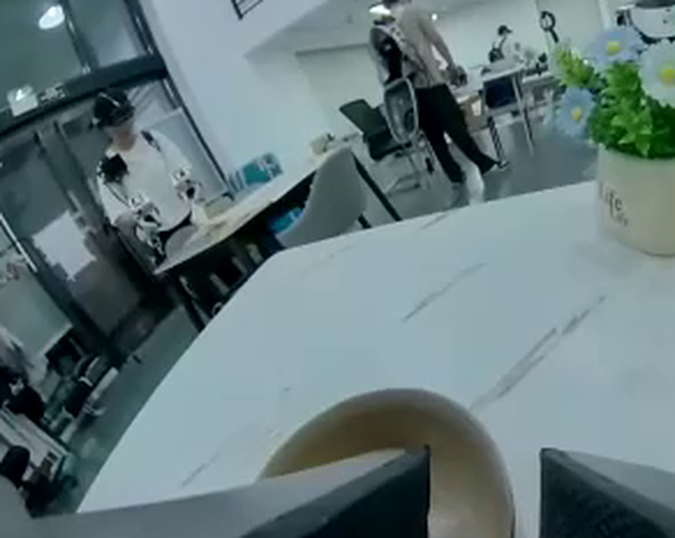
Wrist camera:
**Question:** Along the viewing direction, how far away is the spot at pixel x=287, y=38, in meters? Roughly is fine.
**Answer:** 5.05

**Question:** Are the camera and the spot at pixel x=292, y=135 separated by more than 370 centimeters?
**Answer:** Yes.

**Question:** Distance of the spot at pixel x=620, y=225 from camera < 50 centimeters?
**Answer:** Yes.

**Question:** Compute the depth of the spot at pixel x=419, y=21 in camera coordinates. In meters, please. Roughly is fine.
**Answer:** 2.13

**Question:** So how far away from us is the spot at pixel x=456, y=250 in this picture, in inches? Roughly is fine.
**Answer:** 14

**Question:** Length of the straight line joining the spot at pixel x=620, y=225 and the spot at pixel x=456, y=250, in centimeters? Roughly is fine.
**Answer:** 17

